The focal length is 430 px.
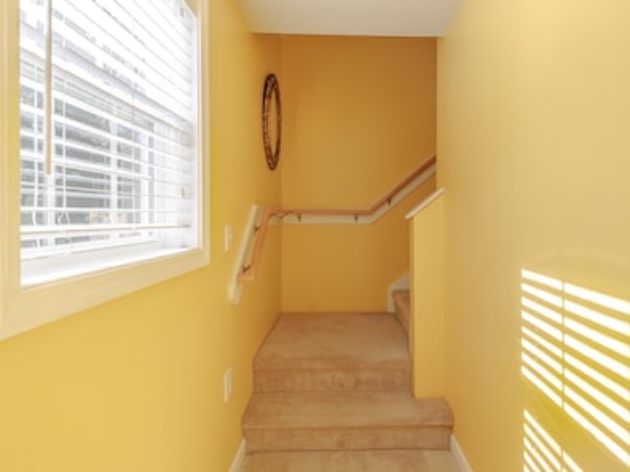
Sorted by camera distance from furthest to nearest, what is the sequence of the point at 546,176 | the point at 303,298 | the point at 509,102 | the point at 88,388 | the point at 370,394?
the point at 303,298 > the point at 370,394 > the point at 509,102 > the point at 546,176 > the point at 88,388

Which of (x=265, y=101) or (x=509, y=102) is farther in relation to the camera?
(x=265, y=101)

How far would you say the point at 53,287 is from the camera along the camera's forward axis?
0.78m

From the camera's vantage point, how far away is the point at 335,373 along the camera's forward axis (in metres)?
2.54

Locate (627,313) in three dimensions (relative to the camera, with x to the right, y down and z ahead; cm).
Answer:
(65, 16, 84)

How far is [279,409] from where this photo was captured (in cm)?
238

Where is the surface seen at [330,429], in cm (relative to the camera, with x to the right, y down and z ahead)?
(10, 99, 227)

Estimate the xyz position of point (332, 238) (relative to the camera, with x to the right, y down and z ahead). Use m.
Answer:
(0.16, 0.01, 3.59)

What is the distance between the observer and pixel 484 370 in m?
1.72

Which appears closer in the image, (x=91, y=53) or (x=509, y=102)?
(x=91, y=53)

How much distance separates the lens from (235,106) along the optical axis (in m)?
2.06

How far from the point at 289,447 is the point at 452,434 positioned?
0.84 m

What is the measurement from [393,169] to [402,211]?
0.36 metres

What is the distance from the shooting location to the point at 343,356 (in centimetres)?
258

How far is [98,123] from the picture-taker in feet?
3.22

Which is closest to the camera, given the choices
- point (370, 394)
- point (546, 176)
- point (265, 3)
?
point (546, 176)

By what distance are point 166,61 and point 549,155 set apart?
1.17 meters

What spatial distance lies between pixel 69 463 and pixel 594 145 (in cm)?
129

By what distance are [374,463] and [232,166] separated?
1603mm

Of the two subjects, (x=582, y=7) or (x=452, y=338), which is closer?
(x=582, y=7)

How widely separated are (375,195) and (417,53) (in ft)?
4.10

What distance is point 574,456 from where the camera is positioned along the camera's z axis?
1052 millimetres

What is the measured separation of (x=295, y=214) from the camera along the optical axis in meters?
3.58
